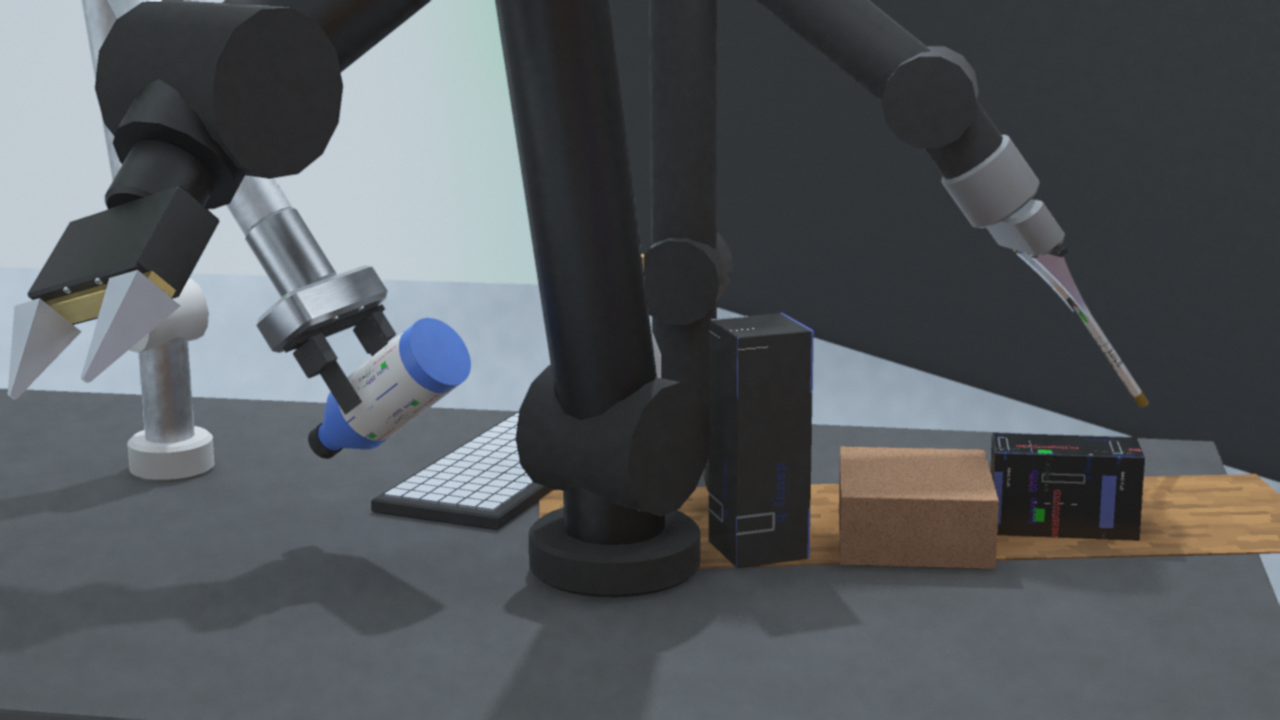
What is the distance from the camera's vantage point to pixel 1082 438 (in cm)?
166.2

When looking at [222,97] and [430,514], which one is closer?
[222,97]

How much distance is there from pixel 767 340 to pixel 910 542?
0.693 feet

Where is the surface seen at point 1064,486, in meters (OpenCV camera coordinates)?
(0.368, 0.110, 1.625)

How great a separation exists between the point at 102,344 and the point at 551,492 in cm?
72.9

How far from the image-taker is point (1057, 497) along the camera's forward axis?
64.12 inches

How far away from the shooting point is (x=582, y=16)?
1.376m

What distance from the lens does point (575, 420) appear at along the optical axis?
4.941 feet

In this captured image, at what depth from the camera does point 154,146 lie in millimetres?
1173

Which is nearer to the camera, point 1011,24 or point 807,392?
point 807,392

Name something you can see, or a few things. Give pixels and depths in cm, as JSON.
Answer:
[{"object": "box", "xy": [760, 438], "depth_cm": 155.0}]

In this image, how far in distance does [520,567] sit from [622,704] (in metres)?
0.280

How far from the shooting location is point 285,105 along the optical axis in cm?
120.6

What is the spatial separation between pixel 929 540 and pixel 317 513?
0.558m

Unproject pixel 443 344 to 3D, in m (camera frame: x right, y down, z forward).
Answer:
(-0.163, -0.013, 1.554)

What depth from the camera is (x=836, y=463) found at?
1849 mm

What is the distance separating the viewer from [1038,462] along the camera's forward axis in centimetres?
162.3

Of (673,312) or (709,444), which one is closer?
(709,444)
